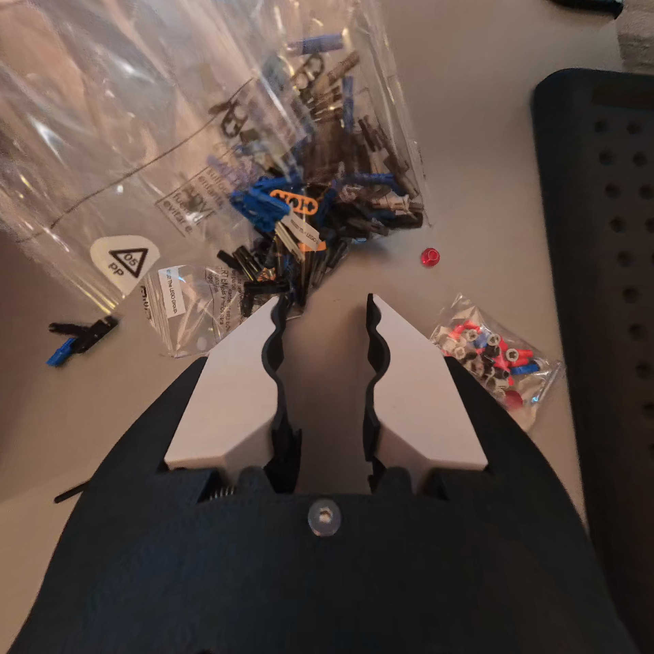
1. How far off is the spot at pixel (342, 381) from whoever took this picture? Measure in cm. Roughly is fine. Return JSON.
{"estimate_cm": 15}
2. How far off is the dark perforated mat at (608, 247) from whoever took this picture? Measure in cm. Roughly is fine. Return JSON.
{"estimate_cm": 16}
3. How far off is the desk at (460, 88) from whoever took this picture? Measure in cm. Roughly is fine. Return JSON.
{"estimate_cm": 19}
4. How far off is the loose red stud at (430, 256) from whoever took this picture? Measure in cm. Roughly is fine. Return JSON.
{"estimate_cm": 17}
5. How far off is the black-and-blue subassembly at (79, 334) from whoever took this picture? Measure in cm. Roughly is fine. Return JSON.
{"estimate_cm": 14}
6. How far off is the spot at pixel (354, 429) from whoever took this picture? Measure in cm. Roughly is fine. Return JSON.
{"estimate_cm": 15}
7. whats closer to the camera the spot at pixel (543, 11) or the spot at pixel (8, 448)
Return JSON.
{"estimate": "spot at pixel (8, 448)"}
8. distance the desk at (460, 88) and the dark perforated mat at (608, 247)
Measure in cm. Roughly is fine. Return JSON.
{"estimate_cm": 14}
